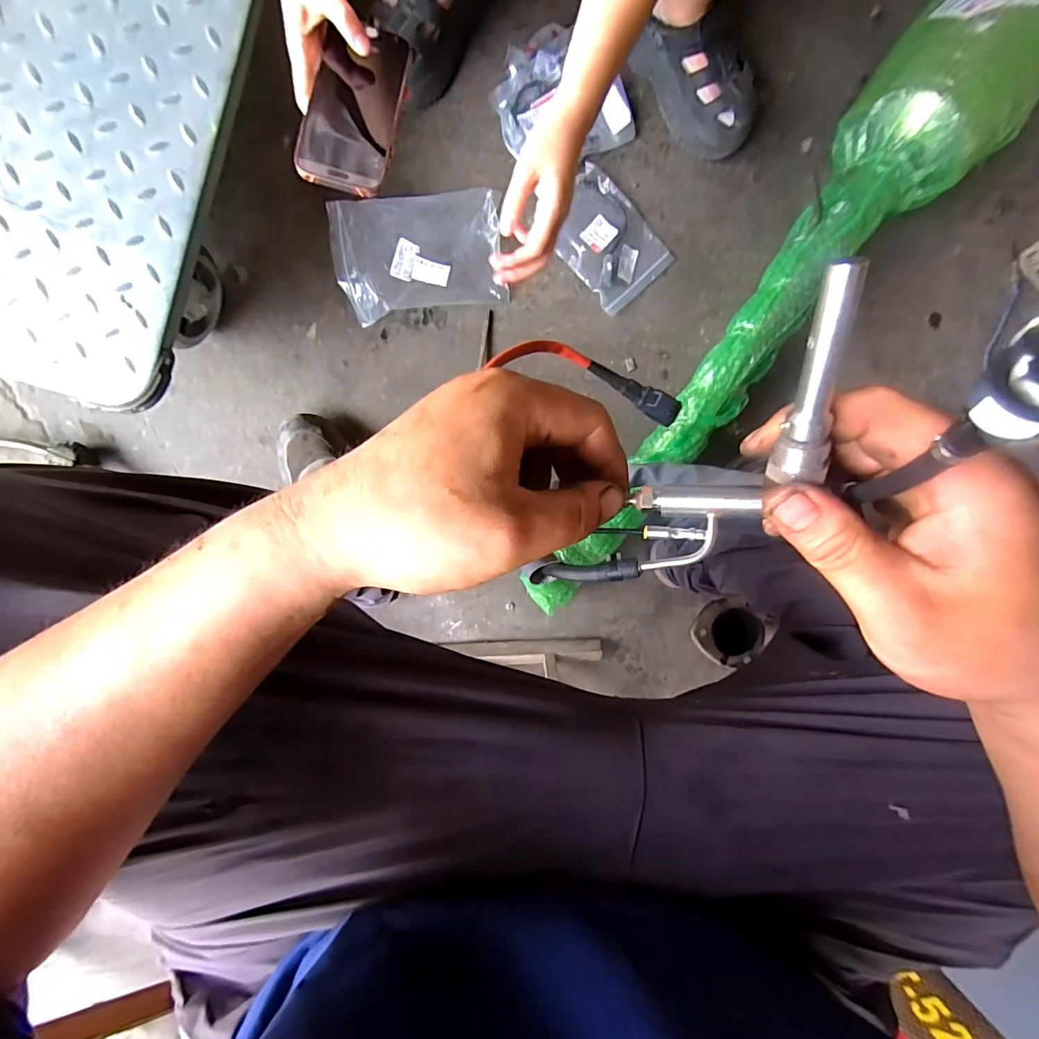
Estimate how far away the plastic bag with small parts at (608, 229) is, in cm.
69.4
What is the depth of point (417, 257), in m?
0.637
